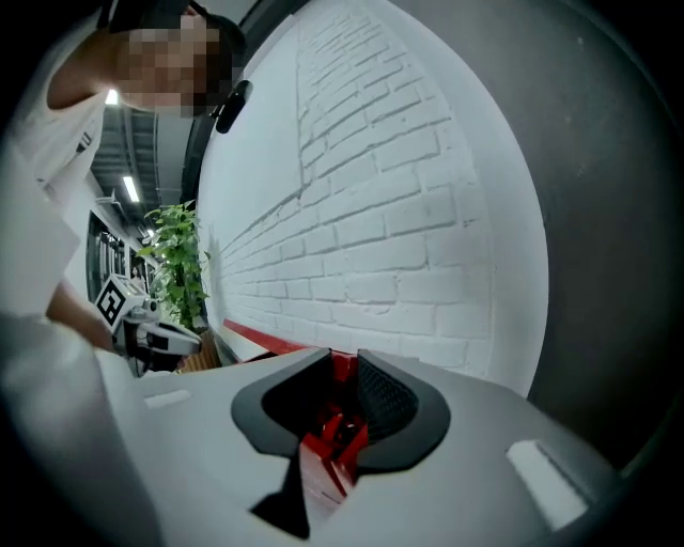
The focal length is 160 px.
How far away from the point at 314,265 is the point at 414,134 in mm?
369

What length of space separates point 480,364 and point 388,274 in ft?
0.774

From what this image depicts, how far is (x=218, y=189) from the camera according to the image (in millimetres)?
1076

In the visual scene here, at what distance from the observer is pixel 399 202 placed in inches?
10.67

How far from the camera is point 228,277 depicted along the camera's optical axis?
3.266ft

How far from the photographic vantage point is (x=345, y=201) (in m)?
0.341

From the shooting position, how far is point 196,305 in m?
1.247

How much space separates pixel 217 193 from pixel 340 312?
150.1 cm

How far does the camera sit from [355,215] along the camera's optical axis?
33.1 cm

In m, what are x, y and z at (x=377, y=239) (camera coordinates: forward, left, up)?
(0.306, -0.067, 0.060)

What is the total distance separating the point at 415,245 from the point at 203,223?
2.470 m

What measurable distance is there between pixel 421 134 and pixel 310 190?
29.5 centimetres

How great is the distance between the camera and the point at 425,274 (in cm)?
25.7

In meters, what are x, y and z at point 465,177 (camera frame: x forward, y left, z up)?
(0.197, -0.191, 0.146)

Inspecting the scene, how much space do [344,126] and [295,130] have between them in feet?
0.716

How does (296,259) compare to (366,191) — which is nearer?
(366,191)

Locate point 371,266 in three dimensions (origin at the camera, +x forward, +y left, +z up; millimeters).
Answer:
(320, -56, 8)

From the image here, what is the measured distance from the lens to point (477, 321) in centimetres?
20.9

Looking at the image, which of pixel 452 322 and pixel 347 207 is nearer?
pixel 452 322

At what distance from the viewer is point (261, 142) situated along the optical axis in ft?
1.855

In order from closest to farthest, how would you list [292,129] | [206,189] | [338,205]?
[338,205] < [292,129] < [206,189]

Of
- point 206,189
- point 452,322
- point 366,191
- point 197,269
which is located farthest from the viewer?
point 206,189
